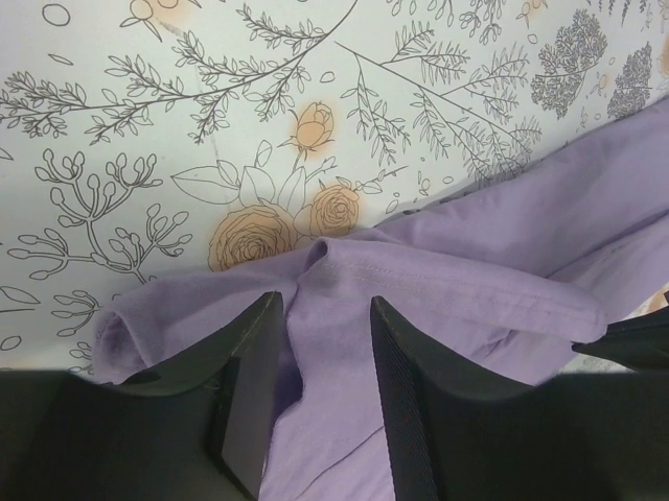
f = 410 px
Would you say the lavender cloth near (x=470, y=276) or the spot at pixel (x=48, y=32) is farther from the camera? The lavender cloth near (x=470, y=276) is further.
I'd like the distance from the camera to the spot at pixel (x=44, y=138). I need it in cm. I'd estimate 12.1 cm.
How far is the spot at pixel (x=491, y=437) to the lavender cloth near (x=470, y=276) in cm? Looks like 16.2 cm.
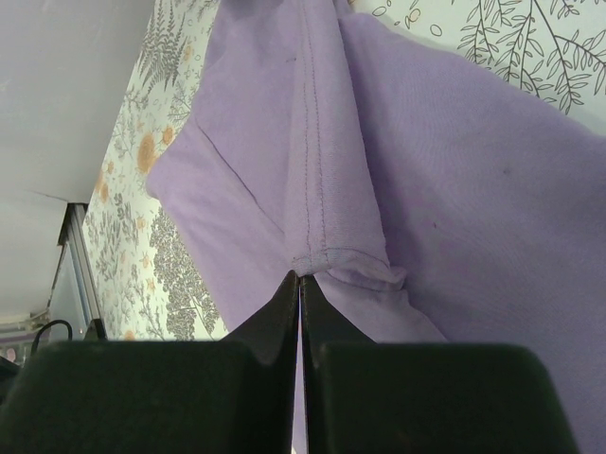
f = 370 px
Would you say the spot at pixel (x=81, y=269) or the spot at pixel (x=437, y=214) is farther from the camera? The spot at pixel (x=81, y=269) is further.
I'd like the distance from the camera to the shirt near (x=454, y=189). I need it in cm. I'd estimate 16.3 cm.
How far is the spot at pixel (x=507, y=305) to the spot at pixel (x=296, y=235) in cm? Looks like 8.7 cm.
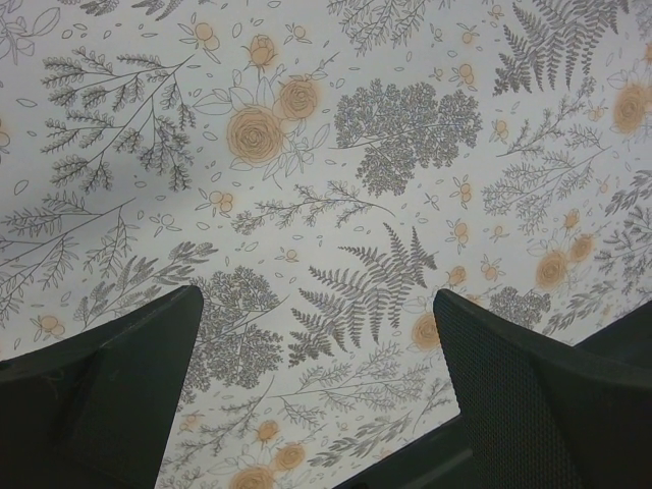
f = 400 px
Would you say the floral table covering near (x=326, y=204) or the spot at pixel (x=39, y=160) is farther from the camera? The floral table covering near (x=326, y=204) is further.
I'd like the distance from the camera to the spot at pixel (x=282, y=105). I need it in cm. I'd estimate 28.1 cm.
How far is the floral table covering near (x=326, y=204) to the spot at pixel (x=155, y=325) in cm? Looks like 21.5 cm.
